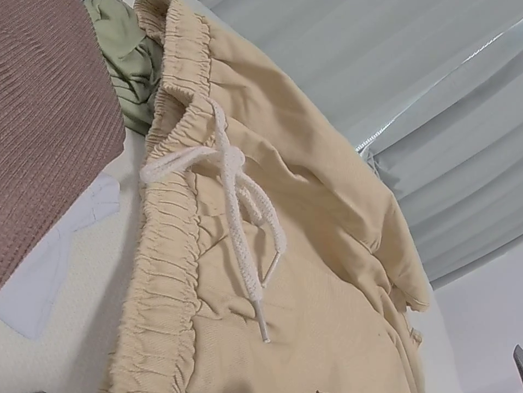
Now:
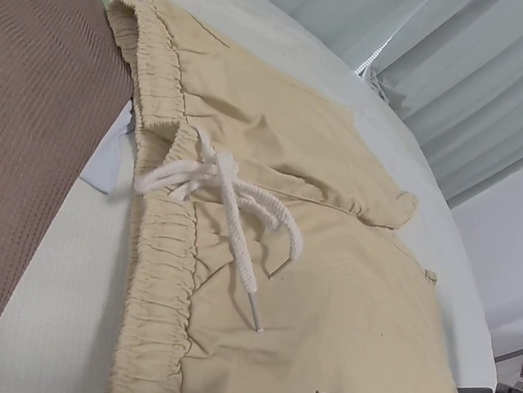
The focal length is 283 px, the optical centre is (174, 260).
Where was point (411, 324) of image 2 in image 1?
out of view
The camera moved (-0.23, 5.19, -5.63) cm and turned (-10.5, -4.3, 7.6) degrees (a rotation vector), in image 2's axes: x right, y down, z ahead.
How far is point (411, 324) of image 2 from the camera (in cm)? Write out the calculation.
In image 1: out of view, so can't triangulate
Depth ≈ 26.5 cm
